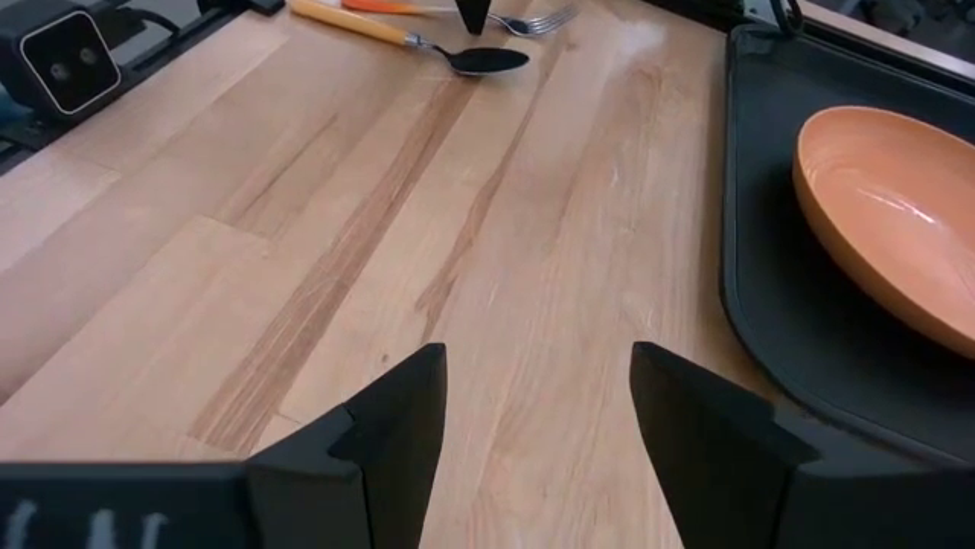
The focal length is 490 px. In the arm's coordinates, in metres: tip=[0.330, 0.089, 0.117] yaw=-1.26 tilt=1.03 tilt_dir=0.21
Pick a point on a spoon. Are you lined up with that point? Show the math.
Spoon: pixel (479, 61)
Spot straight below the gripper: (464, 499)
Gap right in the image ~ -0.003 m
Gap up in the image ~ 0.299 m
Image right, in the arm's axes = (cos(yaw), sin(yaw)) = (cos(-1.26), sin(-1.26)) = (0.306, -0.952)
Image up, in the arm's axes = (-sin(yaw), cos(yaw)) = (0.952, 0.306)
Move = gap right * image right + gap up * image up = -0.003 * (0.306, -0.952) + 0.299 * (0.952, 0.306) = (0.284, 0.094) m
Goal = tip + move = (0.330, 0.089) + (0.284, 0.094) = (0.614, 0.183) m
Length of the move = sqrt(0.284**2 + 0.094**2) = 0.299 m
Lined up (within 0.02 m)? 0.299 >= 0.02, so no
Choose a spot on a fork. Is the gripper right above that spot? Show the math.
Fork: pixel (540, 25)
Spot straight below the gripper: (464, 499)
Gap right in the image ~ 0.051 m
Gap up in the image ~ 0.392 m
Image right, in the arm's axes = (cos(yaw), sin(yaw)) = (cos(-1.26), sin(-1.26)) = (0.306, -0.952)
Image up, in the arm's axes = (-sin(yaw), cos(yaw)) = (0.952, 0.306)
Move = gap right * image right + gap up * image up = 0.051 * (0.306, -0.952) + 0.392 * (0.952, 0.306) = (0.389, 0.071) m
Goal = tip + move = (0.330, 0.089) + (0.389, 0.071) = (0.719, 0.160) m
Length of the move = sqrt(0.389**2 + 0.071**2) = 0.395 m
Lined up (within 0.02 m)? 0.395 >= 0.02, so no
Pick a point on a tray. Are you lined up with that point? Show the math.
Tray: pixel (850, 363)
Spot straight below the gripper: (464, 499)
Gap right in the image ~ 0.226 m
Gap up in the image ~ 0.085 m
Image right, in the arm's axes = (cos(yaw), sin(yaw)) = (cos(-1.26), sin(-1.26)) = (0.306, -0.952)
Image up, in the arm's axes = (-sin(yaw), cos(yaw)) = (0.952, 0.306)
Move = gap right * image right + gap up * image up = 0.226 * (0.306, -0.952) + 0.085 * (0.952, 0.306) = (0.150, -0.189) m
Goal = tip + move = (0.330, 0.089) + (0.150, -0.189) = (0.480, -0.100) m
Length of the move = sqrt(0.150**2 + (-0.189)**2) = 0.241 m
Lined up (within 0.02 m)? 0.241 >= 0.02, so no
